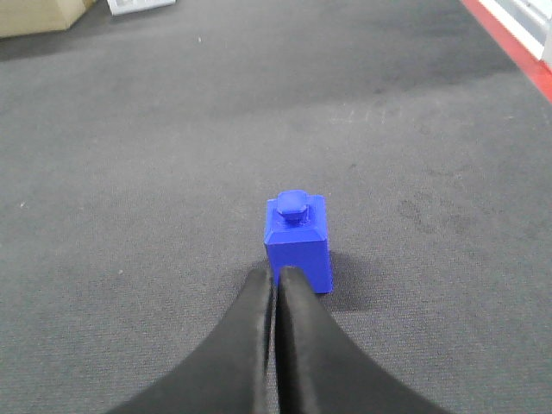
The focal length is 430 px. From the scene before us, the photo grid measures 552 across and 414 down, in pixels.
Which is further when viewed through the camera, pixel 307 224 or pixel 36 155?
pixel 36 155

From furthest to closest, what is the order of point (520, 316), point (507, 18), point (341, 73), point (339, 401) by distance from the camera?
1. point (507, 18)
2. point (341, 73)
3. point (520, 316)
4. point (339, 401)

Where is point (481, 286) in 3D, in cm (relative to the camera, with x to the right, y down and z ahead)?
(15.8, 7.2, 33.3)

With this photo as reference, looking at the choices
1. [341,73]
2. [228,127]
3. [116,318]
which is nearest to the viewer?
[116,318]

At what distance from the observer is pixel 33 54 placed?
818mm

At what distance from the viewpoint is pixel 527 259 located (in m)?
0.345

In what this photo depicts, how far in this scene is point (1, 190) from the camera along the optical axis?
51.5cm

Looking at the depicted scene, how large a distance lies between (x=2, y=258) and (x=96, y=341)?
6.39 inches

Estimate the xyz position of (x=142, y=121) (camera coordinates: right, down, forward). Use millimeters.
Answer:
(-183, -99, 587)

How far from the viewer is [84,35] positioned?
0.854 m

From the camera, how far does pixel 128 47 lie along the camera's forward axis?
0.783m

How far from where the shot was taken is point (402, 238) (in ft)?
1.237

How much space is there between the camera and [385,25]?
69.8cm

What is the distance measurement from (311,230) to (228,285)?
0.352 ft

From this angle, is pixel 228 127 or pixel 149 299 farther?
pixel 228 127

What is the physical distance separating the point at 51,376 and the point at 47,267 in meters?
0.118

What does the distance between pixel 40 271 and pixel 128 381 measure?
160 millimetres

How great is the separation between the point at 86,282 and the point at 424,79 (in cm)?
46.5

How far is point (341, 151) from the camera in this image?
0.479 m

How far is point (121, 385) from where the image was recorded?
31.7 cm

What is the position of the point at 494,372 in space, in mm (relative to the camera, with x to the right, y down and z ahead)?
(144, 119, 286)

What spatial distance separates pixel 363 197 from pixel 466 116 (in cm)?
17.5

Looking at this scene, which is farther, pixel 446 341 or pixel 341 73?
pixel 341 73
